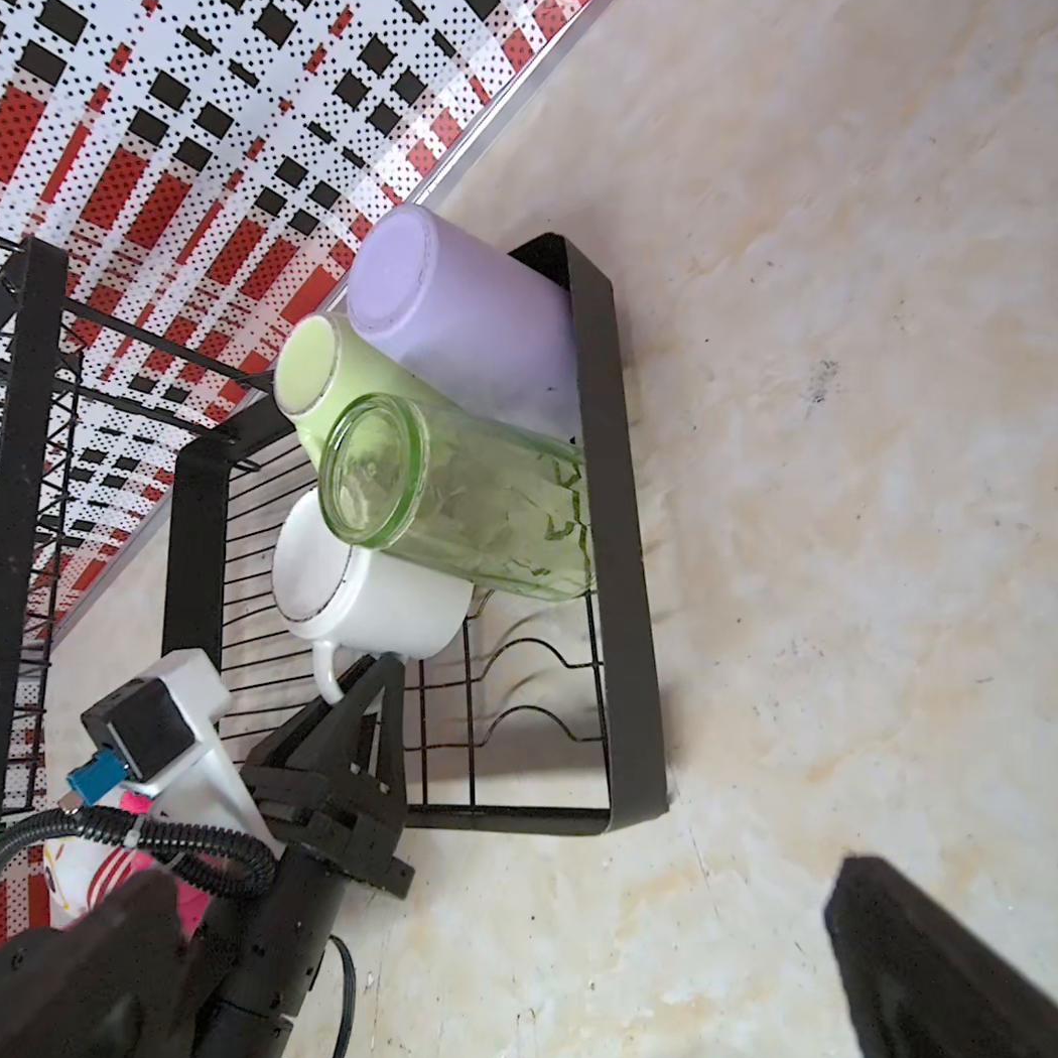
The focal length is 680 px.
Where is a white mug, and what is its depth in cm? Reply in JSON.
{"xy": [364, 600], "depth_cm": 35.2}
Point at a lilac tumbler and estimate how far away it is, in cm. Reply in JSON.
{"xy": [450, 305], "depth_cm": 30.5}
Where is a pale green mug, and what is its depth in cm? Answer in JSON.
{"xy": [329, 368], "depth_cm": 37.0}
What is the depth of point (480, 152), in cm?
54.4
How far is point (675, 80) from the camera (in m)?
0.420
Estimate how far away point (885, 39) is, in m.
0.348
